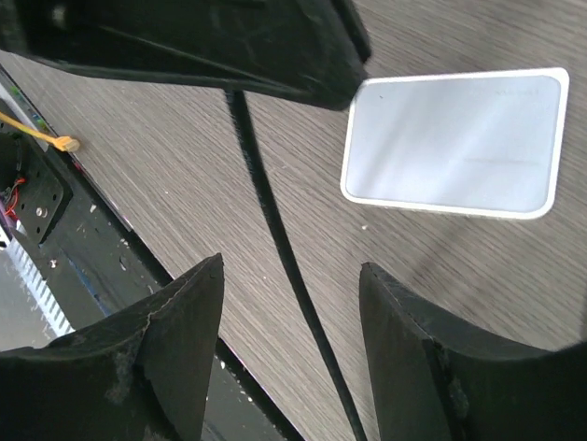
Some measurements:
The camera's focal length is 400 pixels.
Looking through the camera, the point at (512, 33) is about 21.0 centimetres away.
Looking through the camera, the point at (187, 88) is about 32.4 centimetres away.
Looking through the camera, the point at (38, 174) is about 40.6 centimetres away.
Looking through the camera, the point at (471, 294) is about 21.1 centimetres away.
